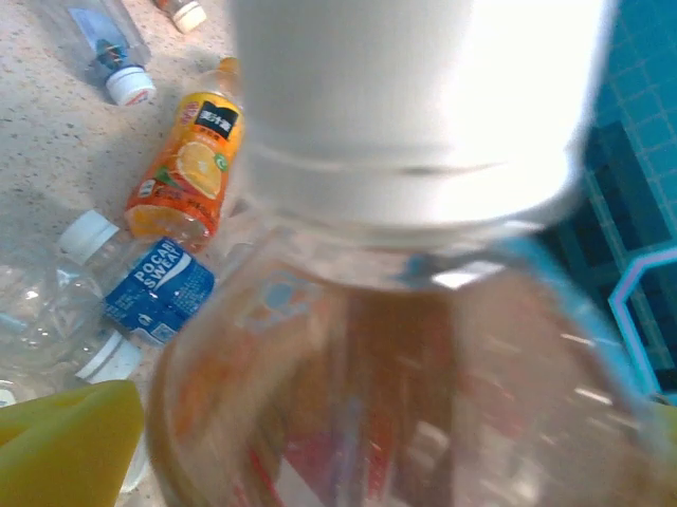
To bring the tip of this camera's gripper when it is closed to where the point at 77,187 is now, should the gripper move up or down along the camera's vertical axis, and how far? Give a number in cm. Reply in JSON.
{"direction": "up", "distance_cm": 8.1}

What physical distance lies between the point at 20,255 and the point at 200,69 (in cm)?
26.0

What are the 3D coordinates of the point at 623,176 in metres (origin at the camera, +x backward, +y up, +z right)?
(-0.555, 0.104, 0.388)

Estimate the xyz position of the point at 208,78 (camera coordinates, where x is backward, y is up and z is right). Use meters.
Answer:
(-0.354, 0.151, -0.112)

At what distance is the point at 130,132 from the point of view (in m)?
0.339

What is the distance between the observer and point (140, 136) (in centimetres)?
34.4

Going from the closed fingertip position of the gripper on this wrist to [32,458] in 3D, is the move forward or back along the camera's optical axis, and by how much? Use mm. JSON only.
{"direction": "back", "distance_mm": 31}

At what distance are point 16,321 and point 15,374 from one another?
0.114ft

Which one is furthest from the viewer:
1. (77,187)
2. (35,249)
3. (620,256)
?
(620,256)

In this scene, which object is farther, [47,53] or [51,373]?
[47,53]

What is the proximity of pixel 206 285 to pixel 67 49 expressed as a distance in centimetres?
22.8

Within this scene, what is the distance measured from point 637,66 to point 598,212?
0.644ft

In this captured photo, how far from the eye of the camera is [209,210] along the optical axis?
0.298 m

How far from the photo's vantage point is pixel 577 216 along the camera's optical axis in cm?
59.4

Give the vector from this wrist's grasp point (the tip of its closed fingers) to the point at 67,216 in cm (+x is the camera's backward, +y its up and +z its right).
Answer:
(-18.9, 6.0, -18.9)

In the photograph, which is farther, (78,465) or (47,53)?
(47,53)

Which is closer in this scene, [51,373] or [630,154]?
[51,373]

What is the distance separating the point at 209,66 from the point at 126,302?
11.65 inches

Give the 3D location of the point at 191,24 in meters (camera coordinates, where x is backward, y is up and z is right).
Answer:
(-0.405, 0.227, -0.145)

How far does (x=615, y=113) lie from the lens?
21.90 inches

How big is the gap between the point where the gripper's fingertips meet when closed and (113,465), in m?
0.049

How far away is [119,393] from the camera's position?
3.35 inches

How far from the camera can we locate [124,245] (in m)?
0.257

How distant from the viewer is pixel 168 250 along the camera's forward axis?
0.261 meters

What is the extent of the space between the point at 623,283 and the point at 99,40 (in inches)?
25.94

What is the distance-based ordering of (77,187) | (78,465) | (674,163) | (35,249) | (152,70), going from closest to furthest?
(78,465) < (35,249) < (77,187) < (152,70) < (674,163)

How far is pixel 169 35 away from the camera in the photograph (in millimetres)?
406
